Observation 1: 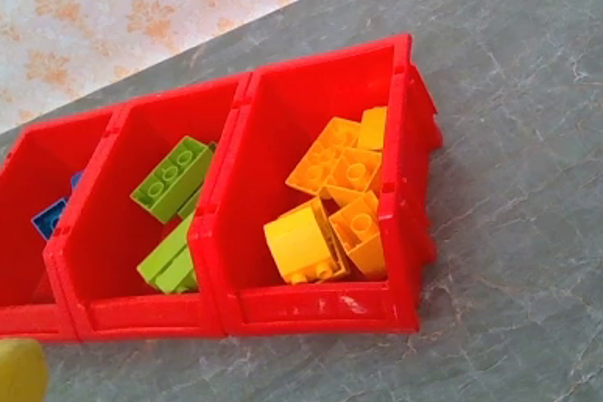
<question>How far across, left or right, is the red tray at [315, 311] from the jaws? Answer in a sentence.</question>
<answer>The left/right gap between the gripper fingers and the red tray at [315, 311] measures 0.8 in to the left.</answer>
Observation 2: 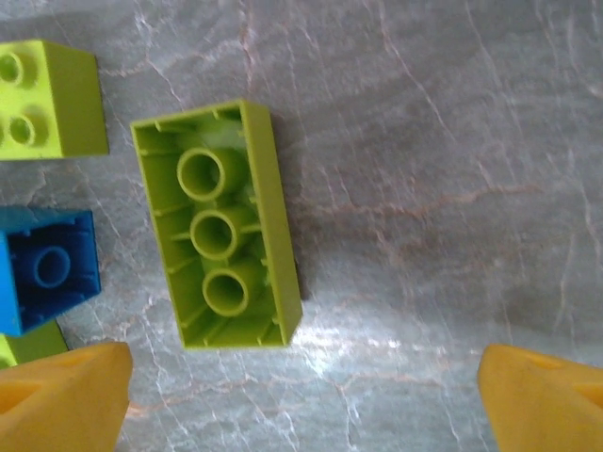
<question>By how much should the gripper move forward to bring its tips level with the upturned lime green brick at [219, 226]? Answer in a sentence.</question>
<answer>The gripper's remaining advance to be level with the upturned lime green brick at [219, 226] is 0.9 in.</answer>
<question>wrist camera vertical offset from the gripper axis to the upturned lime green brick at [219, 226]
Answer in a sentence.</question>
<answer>The up/down offset of the upturned lime green brick at [219, 226] from the tool axis, in the gripper's own frame, is 1.1 in up.</answer>
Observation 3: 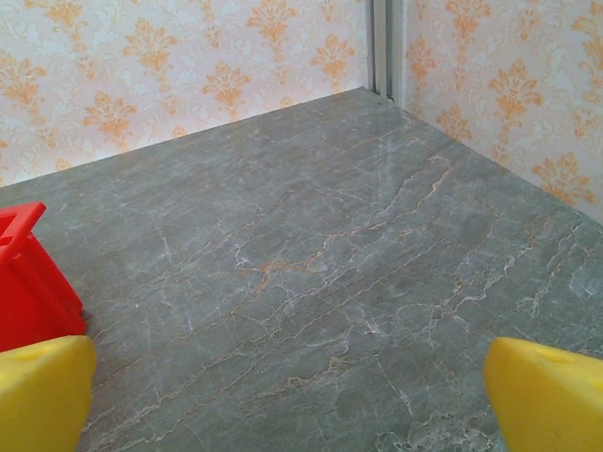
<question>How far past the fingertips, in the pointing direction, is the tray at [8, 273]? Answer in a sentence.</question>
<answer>In the pointing direction, the distance still to close between the jaws and the tray at [8, 273] is 3.2 in.</answer>
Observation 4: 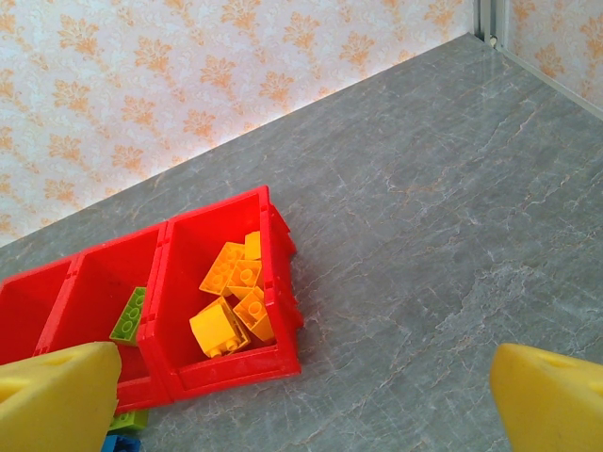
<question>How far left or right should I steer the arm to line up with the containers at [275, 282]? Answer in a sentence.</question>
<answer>I need to move sideways to line up with the containers at [275, 282], and the move is 1.0 in to the left.</answer>
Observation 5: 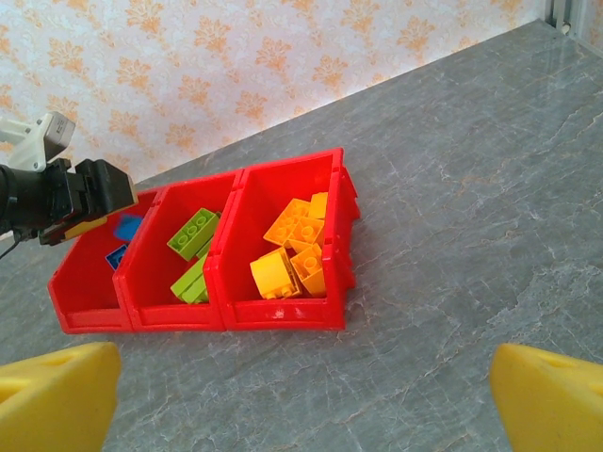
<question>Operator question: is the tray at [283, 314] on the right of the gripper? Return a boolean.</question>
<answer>False</answer>
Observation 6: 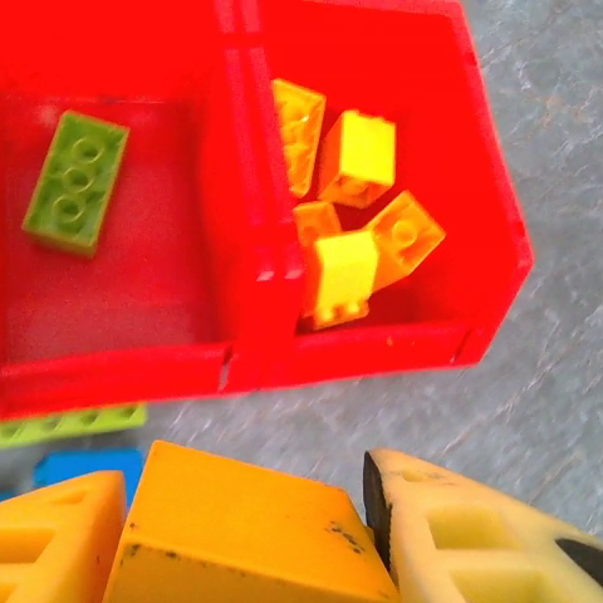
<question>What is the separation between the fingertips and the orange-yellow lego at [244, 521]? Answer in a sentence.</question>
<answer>The separation between the fingertips and the orange-yellow lego at [244, 521] measures 1.0 in.</answer>
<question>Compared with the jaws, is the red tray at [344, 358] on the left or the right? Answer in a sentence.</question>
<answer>In this image, the red tray at [344, 358] sits on the gripper's right.</answer>
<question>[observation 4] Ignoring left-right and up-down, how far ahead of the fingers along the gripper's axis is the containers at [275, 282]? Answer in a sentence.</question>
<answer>The remaining forward travel before the fingers are even with the containers at [275, 282] is 7.2 in.</answer>
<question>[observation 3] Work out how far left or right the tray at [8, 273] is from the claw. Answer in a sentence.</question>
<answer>The left-right offset of the tray at [8, 273] with respect to the end effector is 5.3 in to the left.</answer>
